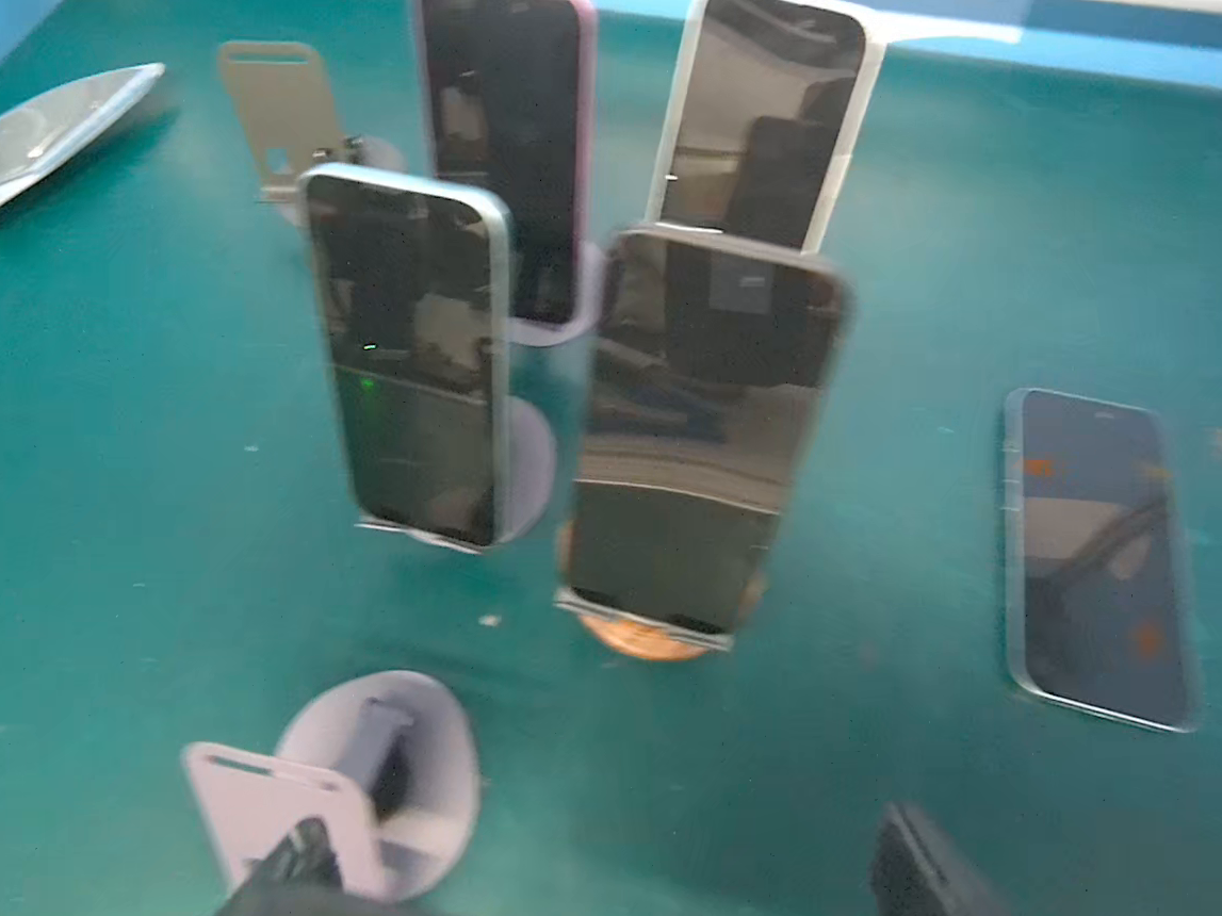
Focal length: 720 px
- farther from camera: the dark phone at pixel 703,432 or the lilac-cased phone at pixel 504,144?
= lilac-cased phone
- Hey, how wide's the flat phone at pixel 1102,565? Report lengths in mm.
= 77
- Which one is closer up, the grey stand at pixel 282,110 or the flat phone at pixel 1102,565?
= flat phone
- distance camera the pale-cased phone at pixel 769,110
Report lengths in mm.
= 285
